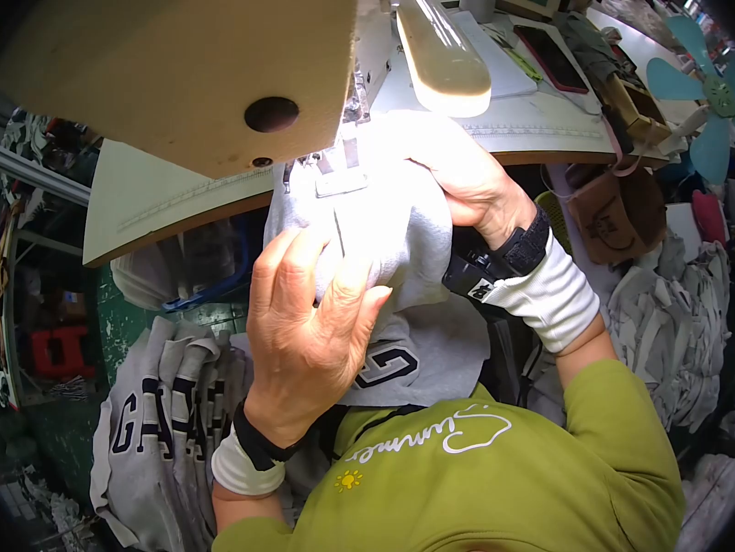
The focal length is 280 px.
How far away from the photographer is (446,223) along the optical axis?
193mm

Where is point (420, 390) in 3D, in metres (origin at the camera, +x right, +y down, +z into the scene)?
(0.072, 0.157, 0.361)

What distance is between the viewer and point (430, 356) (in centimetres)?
46.6

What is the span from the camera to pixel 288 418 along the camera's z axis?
0.165 m

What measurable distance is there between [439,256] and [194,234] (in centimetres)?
66.0

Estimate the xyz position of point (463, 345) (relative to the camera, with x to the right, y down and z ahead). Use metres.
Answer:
(0.174, 0.126, 0.484)

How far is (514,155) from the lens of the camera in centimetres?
29.8

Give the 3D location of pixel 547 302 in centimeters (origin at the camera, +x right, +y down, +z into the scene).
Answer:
(16.0, 2.4, 21.5)

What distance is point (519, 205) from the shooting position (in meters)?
0.184

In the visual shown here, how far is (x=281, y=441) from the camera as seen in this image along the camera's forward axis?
172 mm

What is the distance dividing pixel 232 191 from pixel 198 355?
0.232 metres

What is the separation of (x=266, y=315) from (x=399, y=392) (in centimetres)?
28.5

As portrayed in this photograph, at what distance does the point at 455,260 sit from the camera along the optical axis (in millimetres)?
244

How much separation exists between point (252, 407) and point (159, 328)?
279 millimetres

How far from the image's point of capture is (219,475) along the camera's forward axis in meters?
0.201

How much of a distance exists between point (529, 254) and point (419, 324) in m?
0.338

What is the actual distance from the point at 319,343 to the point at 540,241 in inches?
7.01

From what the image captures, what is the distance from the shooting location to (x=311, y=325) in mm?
146
